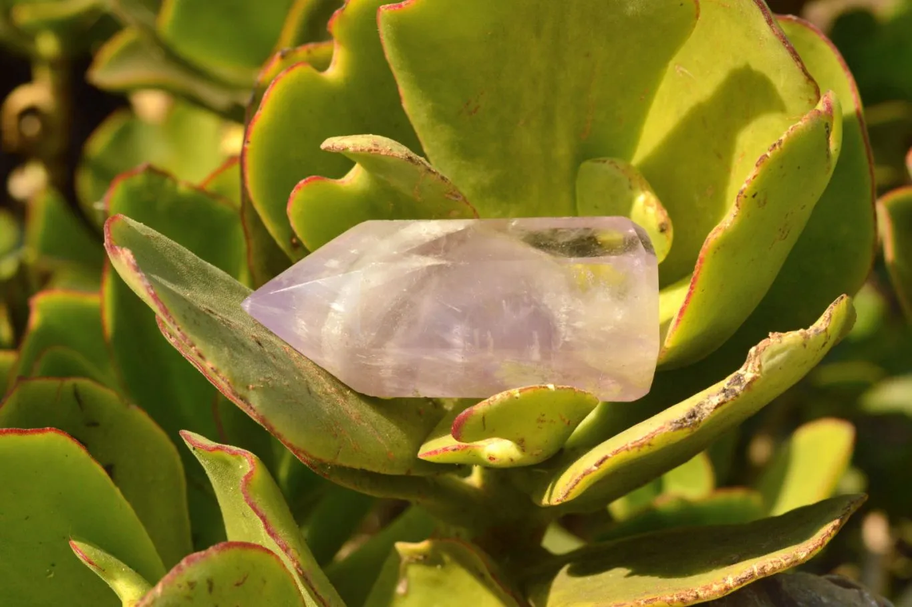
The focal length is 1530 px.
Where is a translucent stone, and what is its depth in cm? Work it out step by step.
Location: (476, 305)
Endpoints: (246, 309), (655, 305)
Size in pixels = sqrt((655 - 246)^2 + (309 - 305)^2) = 409 px
Real size: about 6.6 cm
Depth = focal length * real size / size in pixels = 1530 * 6.6 / 409 = 24.7 cm
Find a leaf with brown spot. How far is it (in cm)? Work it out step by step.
Location: (264, 363)
Endpoints: (106, 240), (426, 472)
Size in pixels = sqrt((426 - 106)^2 + (472 - 240)^2) = 395 px
Real size: about 6.0 cm
Depth = focal length * real size / size in pixels = 1530 * 6.0 / 395 = 23.2 cm
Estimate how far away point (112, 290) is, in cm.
29.3
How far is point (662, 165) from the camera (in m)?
0.27
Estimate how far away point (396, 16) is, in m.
0.26
